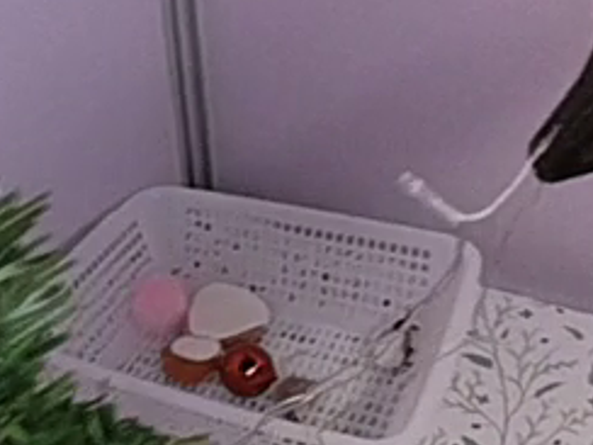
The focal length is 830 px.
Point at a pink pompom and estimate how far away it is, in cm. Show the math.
Pixel: (159, 295)
Edges: (161, 275), (161, 339)
Size in pixels = 339 - 275 = 64 px
True size ~ 6.0 cm
Depth = focal length * true size / size in pixels = 830 * 6.0 / 64 = 77.8 cm
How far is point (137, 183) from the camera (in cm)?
97.8
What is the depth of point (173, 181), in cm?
103.8
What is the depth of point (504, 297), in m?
0.78
